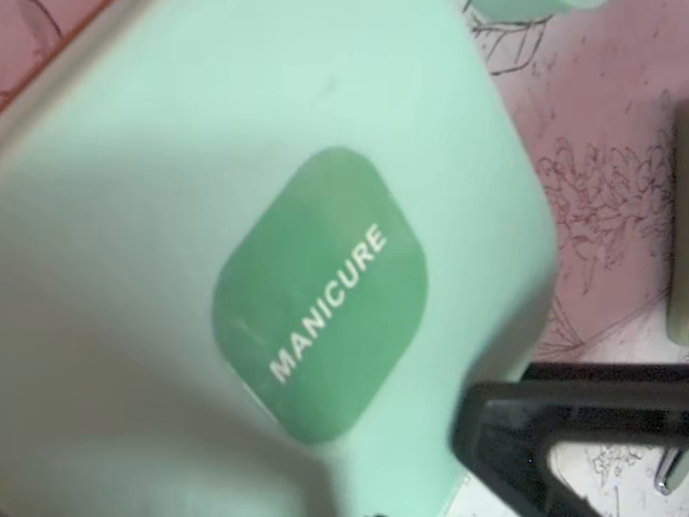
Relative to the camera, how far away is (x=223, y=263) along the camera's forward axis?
0.08m

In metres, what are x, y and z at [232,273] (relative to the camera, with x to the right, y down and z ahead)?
(-0.016, 0.002, 0.077)

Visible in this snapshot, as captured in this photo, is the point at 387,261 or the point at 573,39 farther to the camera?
the point at 573,39

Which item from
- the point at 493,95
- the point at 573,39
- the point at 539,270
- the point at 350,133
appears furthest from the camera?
the point at 573,39

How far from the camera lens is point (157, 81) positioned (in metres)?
0.07

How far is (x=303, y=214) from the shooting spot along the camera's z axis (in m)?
0.08

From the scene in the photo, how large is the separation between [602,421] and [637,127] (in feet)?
0.39

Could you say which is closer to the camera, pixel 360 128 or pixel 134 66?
pixel 134 66

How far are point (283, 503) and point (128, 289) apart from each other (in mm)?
44

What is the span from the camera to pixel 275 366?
0.277 ft

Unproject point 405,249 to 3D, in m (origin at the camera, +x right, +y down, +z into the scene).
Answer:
(0.009, -0.002, 0.101)

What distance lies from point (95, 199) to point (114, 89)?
13mm

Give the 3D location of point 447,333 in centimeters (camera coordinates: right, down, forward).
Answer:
(1.7, 1.3, 11.6)

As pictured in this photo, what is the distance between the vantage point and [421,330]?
10.9 centimetres

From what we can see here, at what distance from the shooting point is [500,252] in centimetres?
12.4

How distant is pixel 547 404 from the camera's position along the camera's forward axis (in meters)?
0.12

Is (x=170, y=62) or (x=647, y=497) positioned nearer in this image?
(x=170, y=62)

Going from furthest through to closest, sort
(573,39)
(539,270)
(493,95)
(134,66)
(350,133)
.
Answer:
(573,39), (539,270), (493,95), (350,133), (134,66)

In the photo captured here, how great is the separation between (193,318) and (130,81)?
31 mm

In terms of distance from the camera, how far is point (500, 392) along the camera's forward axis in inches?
4.90

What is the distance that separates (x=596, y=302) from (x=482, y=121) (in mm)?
116

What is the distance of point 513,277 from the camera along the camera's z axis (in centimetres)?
13.0
